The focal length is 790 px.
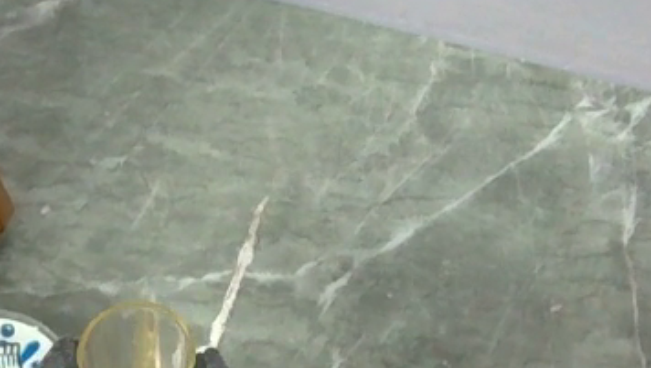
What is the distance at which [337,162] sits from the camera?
15.45 inches

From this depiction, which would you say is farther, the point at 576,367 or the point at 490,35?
the point at 490,35

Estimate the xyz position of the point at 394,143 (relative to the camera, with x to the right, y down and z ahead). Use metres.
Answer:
(0.031, -0.019, 0.402)

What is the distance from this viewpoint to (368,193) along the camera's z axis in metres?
0.386

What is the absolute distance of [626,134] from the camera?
42.0 centimetres

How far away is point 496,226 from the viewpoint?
1.264 feet

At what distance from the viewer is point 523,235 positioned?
385mm

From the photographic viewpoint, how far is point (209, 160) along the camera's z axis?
1.261 ft

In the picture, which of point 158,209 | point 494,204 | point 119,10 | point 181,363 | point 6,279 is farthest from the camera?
point 119,10

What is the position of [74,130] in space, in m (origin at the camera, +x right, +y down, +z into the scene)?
(-0.125, -0.027, 0.383)

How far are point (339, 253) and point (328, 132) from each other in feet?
0.214

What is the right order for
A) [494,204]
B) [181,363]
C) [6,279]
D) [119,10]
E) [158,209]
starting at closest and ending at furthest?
[181,363], [6,279], [158,209], [494,204], [119,10]

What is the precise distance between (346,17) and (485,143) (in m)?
0.101

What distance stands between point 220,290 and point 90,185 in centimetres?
8.3

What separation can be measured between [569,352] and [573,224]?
63 mm

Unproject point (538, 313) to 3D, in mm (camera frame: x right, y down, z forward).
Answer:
(92, 58, 366)

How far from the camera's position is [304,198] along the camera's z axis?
38.0cm

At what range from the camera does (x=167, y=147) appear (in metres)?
0.385

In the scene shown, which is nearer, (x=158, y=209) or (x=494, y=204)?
(x=158, y=209)

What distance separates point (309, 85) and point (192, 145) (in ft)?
0.226

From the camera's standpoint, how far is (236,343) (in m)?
0.339

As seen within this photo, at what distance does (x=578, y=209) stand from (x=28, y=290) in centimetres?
25.8
